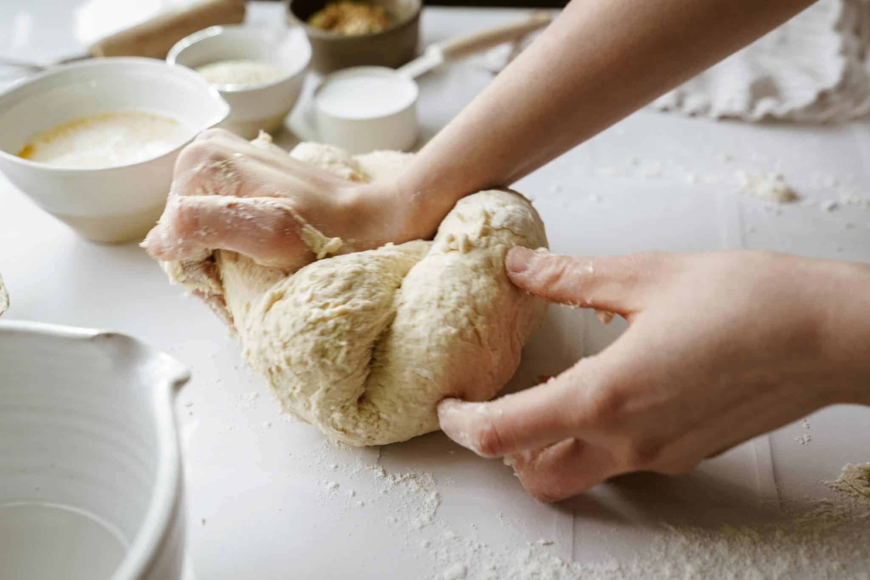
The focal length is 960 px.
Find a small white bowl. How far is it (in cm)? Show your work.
Pixel: (257, 49)
Edges: (190, 35), (297, 97)
Size in the image = sqrt((297 - 190)^2 + (97 - 35)^2) = 124 px
Actual size ≈ 8.6 cm
Depth = focal length * actual size / size in the image = 960 * 8.6 / 124 = 66.6 cm
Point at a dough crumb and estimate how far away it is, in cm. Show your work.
Pixel: (766, 187)
Edges: (735, 175), (799, 196)
Size in the image = sqrt((799 - 735)^2 + (196 - 175)^2) = 67 px
Actual size ≈ 4.4 cm
Depth = focal length * actual size / size in the image = 960 * 4.4 / 67 = 63.0 cm
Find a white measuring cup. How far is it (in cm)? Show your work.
Pixel: (389, 94)
Edges: (300, 138), (548, 13)
Size in the image = sqrt((548 - 300)^2 + (138 - 13)^2) = 278 px
Actual size ≈ 19.1 cm
Depth = focal length * actual size / size in the image = 960 * 19.1 / 278 = 66.0 cm
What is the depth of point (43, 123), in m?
0.60
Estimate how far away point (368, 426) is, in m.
0.48
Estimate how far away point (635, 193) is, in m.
0.63
